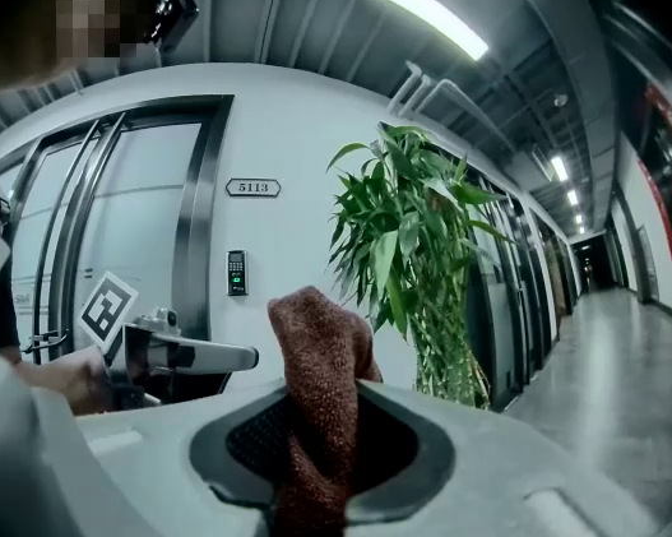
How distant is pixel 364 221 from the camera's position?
0.656m

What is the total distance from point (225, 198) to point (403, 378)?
1.251 meters

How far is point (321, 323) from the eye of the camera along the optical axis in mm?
89

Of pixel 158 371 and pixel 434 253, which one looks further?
pixel 434 253

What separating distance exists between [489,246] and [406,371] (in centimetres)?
166.0

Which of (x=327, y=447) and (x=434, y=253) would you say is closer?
(x=327, y=447)

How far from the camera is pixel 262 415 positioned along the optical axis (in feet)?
0.200

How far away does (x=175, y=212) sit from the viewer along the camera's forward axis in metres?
0.743

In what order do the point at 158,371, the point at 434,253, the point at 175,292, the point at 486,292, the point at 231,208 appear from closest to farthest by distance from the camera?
the point at 158,371
the point at 434,253
the point at 175,292
the point at 231,208
the point at 486,292

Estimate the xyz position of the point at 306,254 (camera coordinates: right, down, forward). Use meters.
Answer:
(-0.134, -0.065, 0.874)

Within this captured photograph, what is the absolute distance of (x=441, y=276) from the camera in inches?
19.50

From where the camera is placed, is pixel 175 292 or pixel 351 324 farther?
pixel 175 292

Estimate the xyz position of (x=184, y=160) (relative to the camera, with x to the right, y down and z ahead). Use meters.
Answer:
(-0.818, -0.611, 0.819)

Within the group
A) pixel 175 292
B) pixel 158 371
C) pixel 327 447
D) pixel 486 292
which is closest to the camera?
pixel 327 447

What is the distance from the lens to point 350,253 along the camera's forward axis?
0.632 metres

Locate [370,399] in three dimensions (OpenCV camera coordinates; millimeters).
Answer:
(15, 57, 72)

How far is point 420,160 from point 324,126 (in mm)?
1034

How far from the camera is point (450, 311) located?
503 millimetres

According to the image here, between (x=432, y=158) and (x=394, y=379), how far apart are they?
3.067 ft

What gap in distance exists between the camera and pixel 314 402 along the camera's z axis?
69 mm

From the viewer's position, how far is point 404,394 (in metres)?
0.071

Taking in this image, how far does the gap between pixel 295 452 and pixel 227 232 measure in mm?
875

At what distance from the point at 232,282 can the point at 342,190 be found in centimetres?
74.9
